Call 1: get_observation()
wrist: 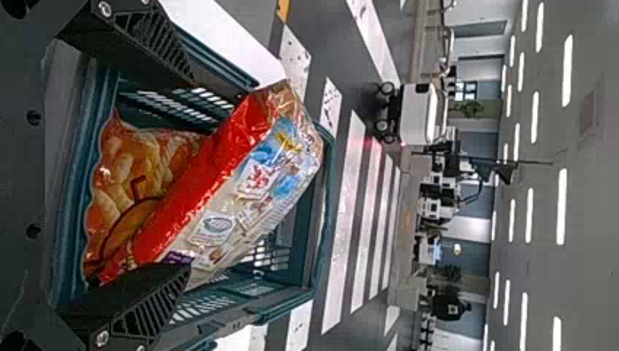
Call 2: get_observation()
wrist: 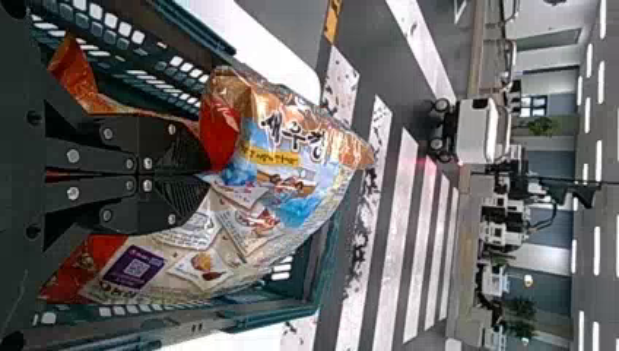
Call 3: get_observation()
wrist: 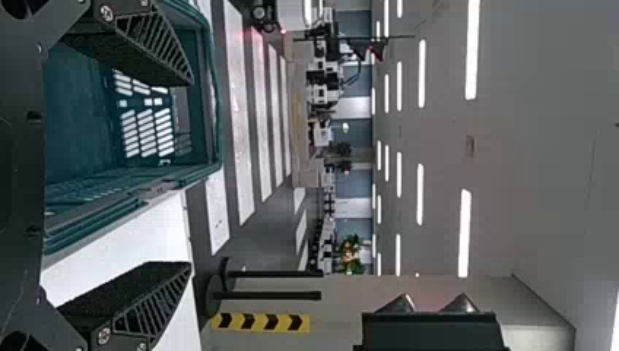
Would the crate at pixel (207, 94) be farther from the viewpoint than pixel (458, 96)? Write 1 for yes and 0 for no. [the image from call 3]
0
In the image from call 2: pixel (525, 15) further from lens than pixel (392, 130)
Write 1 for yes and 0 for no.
1
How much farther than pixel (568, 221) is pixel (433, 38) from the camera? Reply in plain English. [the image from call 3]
It's 315 cm farther away.
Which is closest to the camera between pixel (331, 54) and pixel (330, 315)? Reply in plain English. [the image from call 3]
Pixel (330, 315) is nearer.
